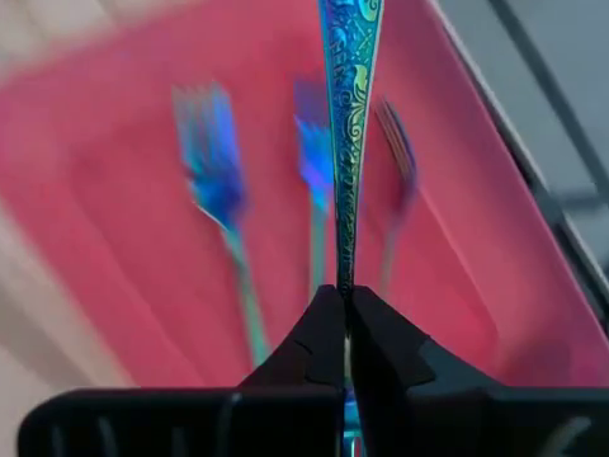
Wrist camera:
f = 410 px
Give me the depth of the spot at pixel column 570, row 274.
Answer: roughly 20.0 cm
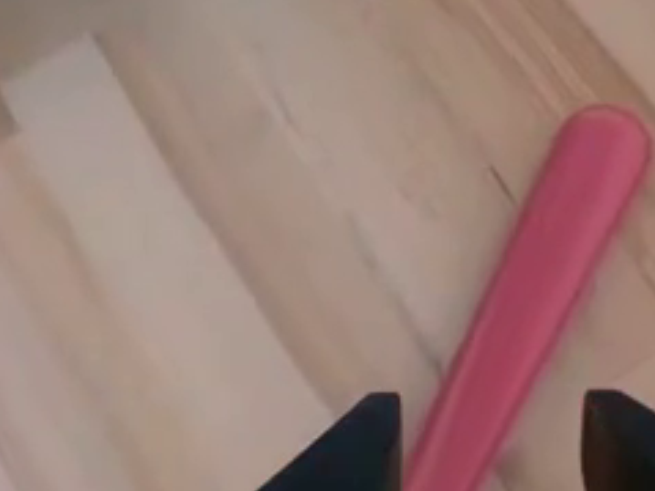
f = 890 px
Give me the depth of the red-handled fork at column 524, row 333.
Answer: roughly 16.4 cm
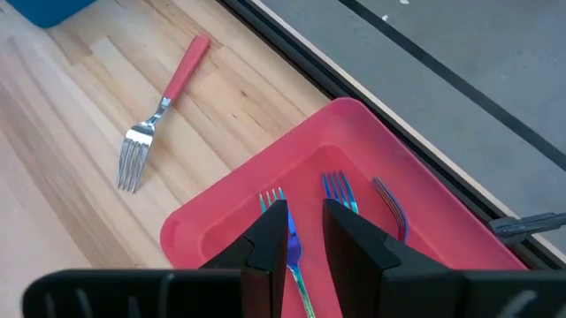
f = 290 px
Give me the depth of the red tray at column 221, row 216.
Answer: roughly 26.2 cm
